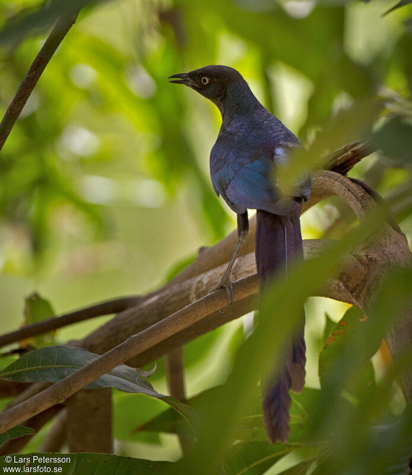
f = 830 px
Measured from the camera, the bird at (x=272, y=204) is 54.7 centimeters away.
